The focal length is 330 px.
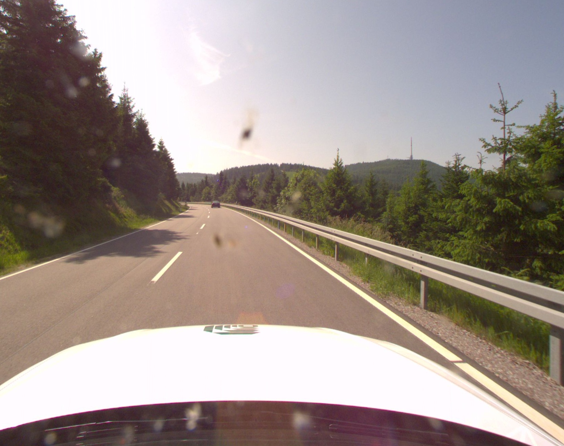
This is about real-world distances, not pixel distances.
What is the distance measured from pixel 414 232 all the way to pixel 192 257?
28.3 meters

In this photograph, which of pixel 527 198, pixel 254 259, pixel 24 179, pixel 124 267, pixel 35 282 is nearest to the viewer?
pixel 35 282

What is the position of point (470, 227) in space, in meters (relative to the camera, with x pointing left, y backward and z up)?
(-6.03, -12.27, -0.11)

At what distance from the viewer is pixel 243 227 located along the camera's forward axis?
19.2m

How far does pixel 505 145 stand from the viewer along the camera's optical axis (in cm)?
1141

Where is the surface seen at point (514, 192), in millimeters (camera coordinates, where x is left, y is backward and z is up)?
(-7858, -13107, 1099)

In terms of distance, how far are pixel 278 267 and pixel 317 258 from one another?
5.31 feet

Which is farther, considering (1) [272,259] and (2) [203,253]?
(2) [203,253]

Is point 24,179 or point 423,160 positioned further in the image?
point 423,160

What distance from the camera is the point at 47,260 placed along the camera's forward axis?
8917 mm

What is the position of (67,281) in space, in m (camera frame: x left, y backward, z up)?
(4.36, -6.19, -1.19)

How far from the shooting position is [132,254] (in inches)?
370

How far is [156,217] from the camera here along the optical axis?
96.1ft

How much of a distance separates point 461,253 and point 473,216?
4.15 ft

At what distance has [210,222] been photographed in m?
23.2

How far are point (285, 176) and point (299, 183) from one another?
3207cm

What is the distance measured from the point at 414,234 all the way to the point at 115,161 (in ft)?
99.8

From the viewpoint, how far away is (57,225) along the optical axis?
14147 mm

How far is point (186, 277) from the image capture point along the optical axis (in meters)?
6.55

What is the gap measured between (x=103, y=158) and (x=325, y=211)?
1658 centimetres

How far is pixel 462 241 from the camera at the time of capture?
12921 mm

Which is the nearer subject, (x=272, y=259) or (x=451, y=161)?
(x=272, y=259)

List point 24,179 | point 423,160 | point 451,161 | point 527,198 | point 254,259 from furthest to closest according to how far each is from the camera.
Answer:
point 423,160 > point 451,161 > point 24,179 > point 527,198 > point 254,259
